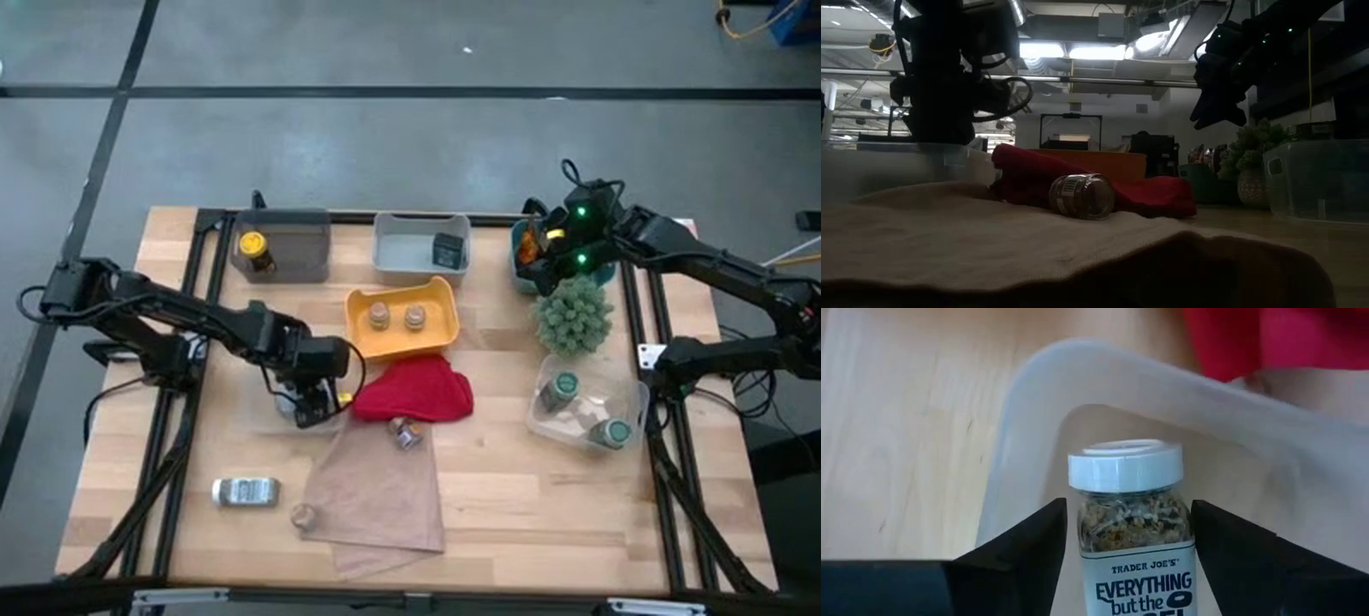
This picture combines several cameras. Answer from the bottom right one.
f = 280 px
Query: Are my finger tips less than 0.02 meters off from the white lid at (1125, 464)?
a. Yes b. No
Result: b
